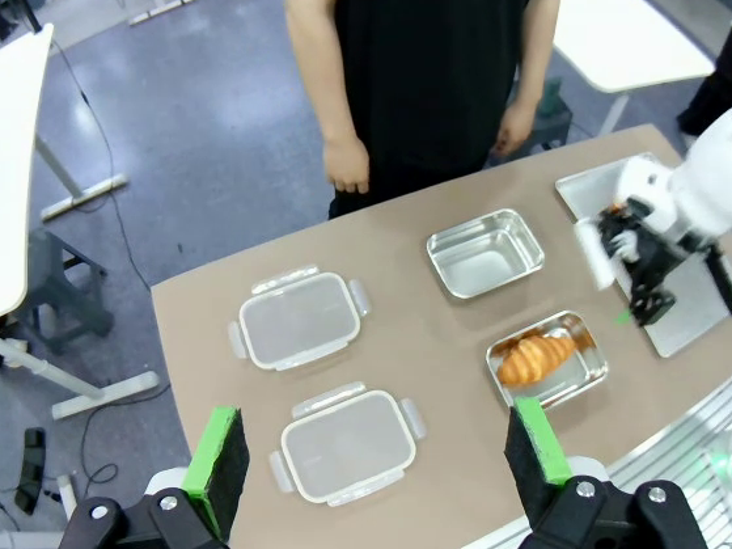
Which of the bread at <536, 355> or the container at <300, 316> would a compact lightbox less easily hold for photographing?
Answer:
the container
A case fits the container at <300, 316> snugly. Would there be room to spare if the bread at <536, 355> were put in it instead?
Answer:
yes
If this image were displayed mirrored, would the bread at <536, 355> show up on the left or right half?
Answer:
left
